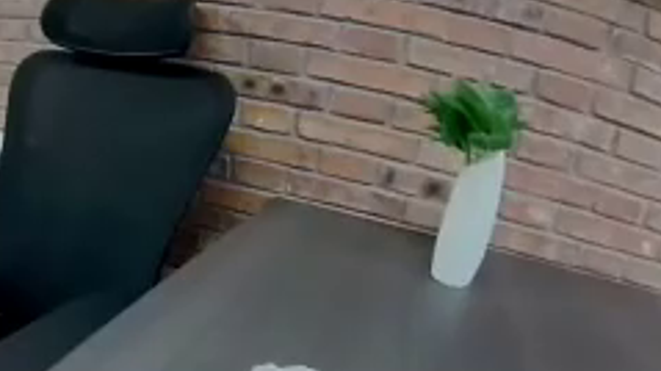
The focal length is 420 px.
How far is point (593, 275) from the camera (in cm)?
77.9
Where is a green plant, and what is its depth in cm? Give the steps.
Position in the image: (479, 120)
Opposite edges: (463, 82), (487, 153)
Apparent span = sqrt((487 - 463)**2 + (153 - 82)**2) = 75 px
True span ~ 9.7 cm
Depth = focal length * true span / apparent span = 420 * 9.7 / 75 = 54.3 cm
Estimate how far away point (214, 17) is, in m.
0.762
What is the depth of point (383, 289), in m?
0.553
